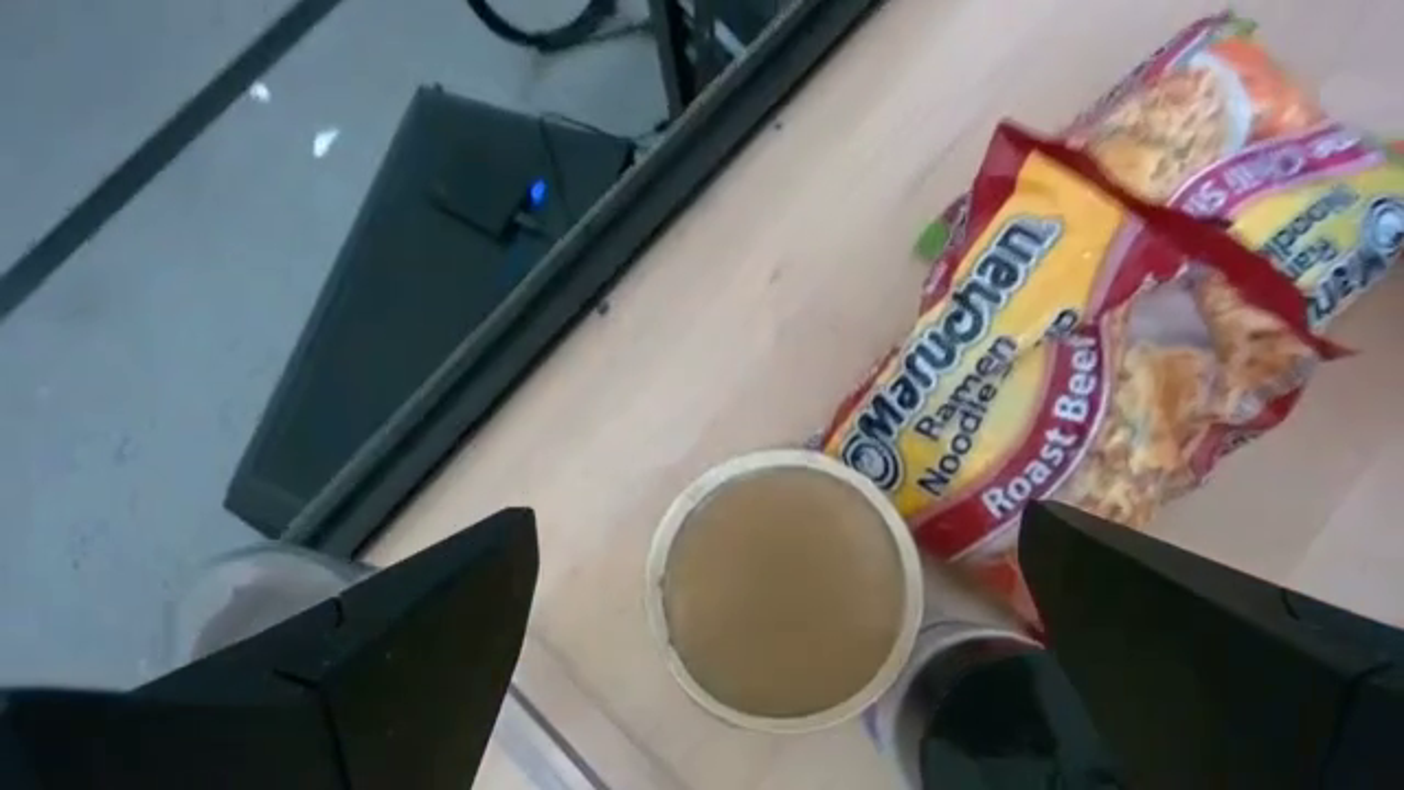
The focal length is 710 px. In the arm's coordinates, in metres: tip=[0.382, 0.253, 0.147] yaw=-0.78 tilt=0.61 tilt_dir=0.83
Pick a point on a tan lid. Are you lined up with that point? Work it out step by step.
Tan lid: pixel (790, 591)
Spot straight below the gripper: (763, 544)
Error right in the picture: about 0.005 m
Error up in the picture: about -0.009 m
Picture right, in the arm's axes = (cos(yaw), sin(yaw)) = (cos(-0.78), sin(-0.78)) = (0.711, -0.703)
Picture up, in the arm's axes = (-sin(yaw), cos(yaw)) = (0.703, 0.711)
Move = error right * picture right + error up * picture up = 0.005 * (0.711, -0.703) + (-0.009) * (0.703, 0.711) = (-0.003, -0.010) m
Goal = tip + move = (0.382, 0.253) + (-0.003, -0.010) = (0.379, 0.243) m
Length of the move = sqrt((-0.003)^2 + (-0.010)^2) = 0.010 m
Lined up (within 0.02 m)? 0.010 < 0.02, so yes
